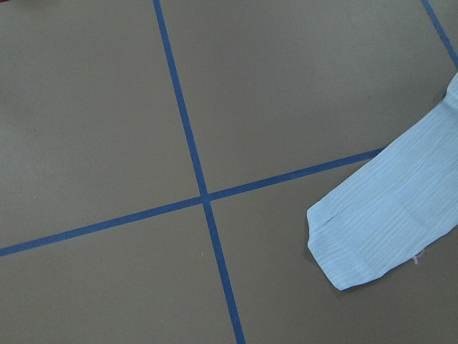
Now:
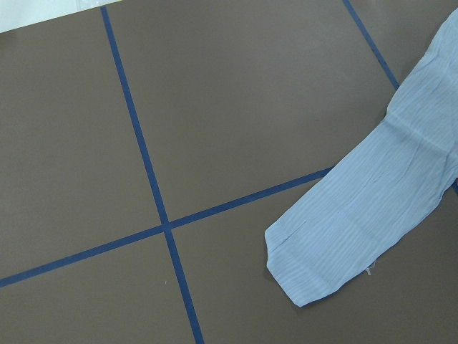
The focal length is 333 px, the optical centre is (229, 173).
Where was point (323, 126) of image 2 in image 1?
[376, 104]
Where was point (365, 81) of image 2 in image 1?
[424, 58]
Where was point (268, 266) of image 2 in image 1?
[308, 246]
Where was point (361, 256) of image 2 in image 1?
[409, 243]
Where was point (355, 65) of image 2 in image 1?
[414, 41]
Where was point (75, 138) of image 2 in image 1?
[116, 103]
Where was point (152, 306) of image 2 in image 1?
[188, 276]
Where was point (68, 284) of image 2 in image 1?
[105, 248]
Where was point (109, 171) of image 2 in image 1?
[149, 138]
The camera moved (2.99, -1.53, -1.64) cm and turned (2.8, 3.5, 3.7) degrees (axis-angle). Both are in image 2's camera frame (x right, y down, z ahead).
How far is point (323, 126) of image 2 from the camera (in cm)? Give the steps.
Same point in image 1: (376, 104)
Lens distortion: small
Corrected for the turn = (376, 104) rotated by (-2.8, -3.5, -3.7) degrees = (347, 114)
Disparity in x = 347 - 323 = 24 px
Pixels from centre = 347 - 229 = 118 px
Depth = (focal length * move right - pixels from centre * move ahead) / disparity = (333 * 2.99 - 118 * (-1.64)) / 24 = (995.67 - (-193.52)) / 24 = 1189.19 / 24 = 49.5 cm
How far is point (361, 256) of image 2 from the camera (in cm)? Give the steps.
Same point in image 1: (409, 243)
Lens distortion: small
Corrected for the turn = (409, 243) rotated by (-2.8, -3.5, -3.7) degrees = (390, 247)
Disparity in x = 390 - 361 = 29 px
Pixels from centre = 390 - 229 = 161 px
Depth = (focal length * move right - pixels from centre * move ahead) / disparity = (333 * 2.99 - 161 * (-1.64)) / 29 = (995.67 - (-264.04)) / 29 = 1259.71 / 29 = 43.4 cm
